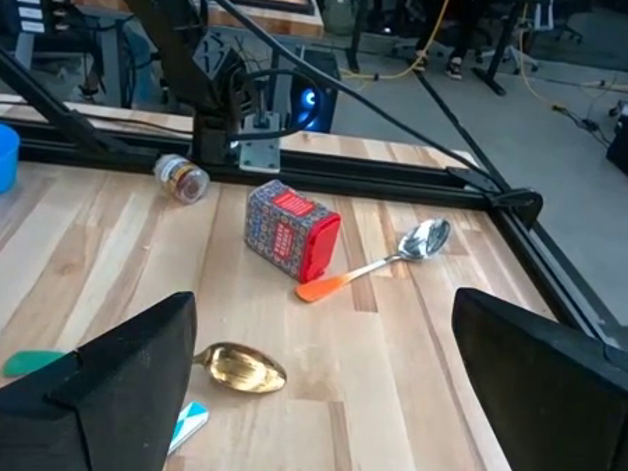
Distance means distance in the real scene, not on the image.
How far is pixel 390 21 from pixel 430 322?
4.80m

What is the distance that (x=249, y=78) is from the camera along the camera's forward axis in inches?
20.09

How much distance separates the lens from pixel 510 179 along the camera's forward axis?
2847mm

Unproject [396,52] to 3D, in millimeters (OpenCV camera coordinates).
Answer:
(844, -1893, 4743)

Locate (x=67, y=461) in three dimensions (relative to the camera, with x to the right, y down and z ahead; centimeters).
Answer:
(-3.1, 2.8, 5.5)

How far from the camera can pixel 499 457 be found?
1.069 ft

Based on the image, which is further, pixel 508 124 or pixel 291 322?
pixel 508 124

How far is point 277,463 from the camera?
293mm

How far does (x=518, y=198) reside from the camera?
0.60 meters

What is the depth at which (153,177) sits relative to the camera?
54.7 centimetres

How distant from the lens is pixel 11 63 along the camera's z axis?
0.47 metres

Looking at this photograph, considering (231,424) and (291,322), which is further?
(291,322)

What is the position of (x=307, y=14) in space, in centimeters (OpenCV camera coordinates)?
(-2.4, -70.2, 144.7)

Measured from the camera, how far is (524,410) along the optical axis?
0.272 ft

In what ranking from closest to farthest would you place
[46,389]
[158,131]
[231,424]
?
[46,389], [231,424], [158,131]

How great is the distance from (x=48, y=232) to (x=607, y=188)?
332.9cm

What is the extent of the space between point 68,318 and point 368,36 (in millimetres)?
4885

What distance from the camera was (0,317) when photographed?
1.129ft

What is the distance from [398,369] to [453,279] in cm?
14.9

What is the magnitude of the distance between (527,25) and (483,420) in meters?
5.30

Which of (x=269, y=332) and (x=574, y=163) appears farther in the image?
(x=574, y=163)

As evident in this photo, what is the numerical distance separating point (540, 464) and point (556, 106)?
15.970 feet

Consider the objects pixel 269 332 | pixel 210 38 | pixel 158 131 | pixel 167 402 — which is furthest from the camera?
pixel 158 131
